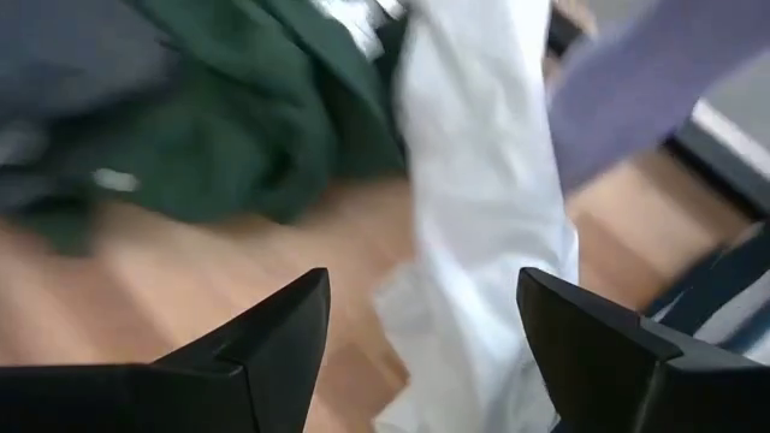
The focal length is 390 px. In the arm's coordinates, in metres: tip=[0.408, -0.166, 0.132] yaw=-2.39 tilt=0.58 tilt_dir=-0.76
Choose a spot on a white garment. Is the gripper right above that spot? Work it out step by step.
White garment: at (483, 181)
Going straight down, the gripper lands at: (417, 297)
Error right in the image: about 0.034 m
Error up in the image: about 0.060 m
Image right, in the arm's axes = (cos(yaw), sin(yaw)) = (cos(-2.39), sin(-2.39)) = (-0.731, -0.683)
Image up, in the arm's axes = (-sin(yaw), cos(yaw)) = (0.683, -0.731)
Move = error right * image right + error up * image up = 0.034 * (-0.731, -0.683) + 0.060 * (0.683, -0.731) = (0.016, -0.067) m
Target = tip + move = (0.408, -0.166) + (0.016, -0.067) = (0.424, -0.233) m
Distance to move = sqrt(0.016^2 + (-0.067)^2) = 0.069 m
Lined up (within 0.02 m)? 0.069 >= 0.02, so no
